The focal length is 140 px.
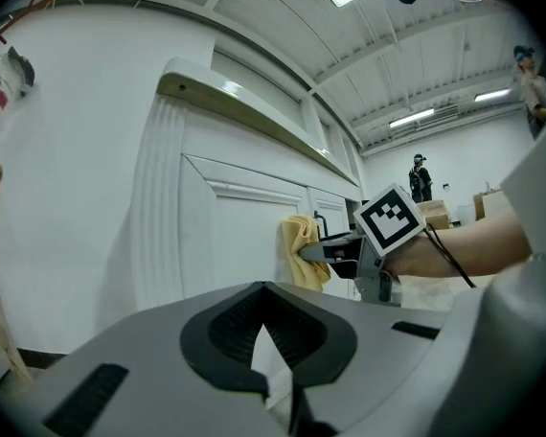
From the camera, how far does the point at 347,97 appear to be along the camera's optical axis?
7.734ft

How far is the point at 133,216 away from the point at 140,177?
42 mm

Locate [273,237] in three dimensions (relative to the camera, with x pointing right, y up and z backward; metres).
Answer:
(0.001, -0.033, -0.255)

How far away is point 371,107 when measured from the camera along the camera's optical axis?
266.7 cm

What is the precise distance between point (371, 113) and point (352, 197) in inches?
159.26

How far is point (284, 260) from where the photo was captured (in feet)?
0.874

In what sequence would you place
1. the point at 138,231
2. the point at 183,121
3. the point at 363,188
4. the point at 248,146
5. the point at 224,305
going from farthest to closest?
the point at 363,188, the point at 248,146, the point at 183,121, the point at 138,231, the point at 224,305

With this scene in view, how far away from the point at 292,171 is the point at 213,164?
19.5 cm

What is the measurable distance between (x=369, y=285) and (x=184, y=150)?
30.9 cm

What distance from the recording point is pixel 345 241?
0.652 feet

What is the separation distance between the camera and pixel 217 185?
0.183 m

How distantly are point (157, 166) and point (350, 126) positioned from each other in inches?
171.40

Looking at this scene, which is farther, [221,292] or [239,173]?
[239,173]

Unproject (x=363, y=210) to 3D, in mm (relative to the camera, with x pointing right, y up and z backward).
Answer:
(113, 9, -166)

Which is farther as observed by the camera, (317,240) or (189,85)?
(317,240)

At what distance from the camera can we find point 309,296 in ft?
0.298

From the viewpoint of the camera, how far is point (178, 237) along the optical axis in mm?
140

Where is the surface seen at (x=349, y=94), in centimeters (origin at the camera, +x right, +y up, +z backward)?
(167.4, 257.8, -227.4)

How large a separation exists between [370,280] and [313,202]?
0.233m

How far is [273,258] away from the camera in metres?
0.248

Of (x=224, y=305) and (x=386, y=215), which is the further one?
(x=386, y=215)

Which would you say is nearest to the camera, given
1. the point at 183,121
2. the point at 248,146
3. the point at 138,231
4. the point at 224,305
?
the point at 224,305

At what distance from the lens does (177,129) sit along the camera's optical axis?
0.145 metres
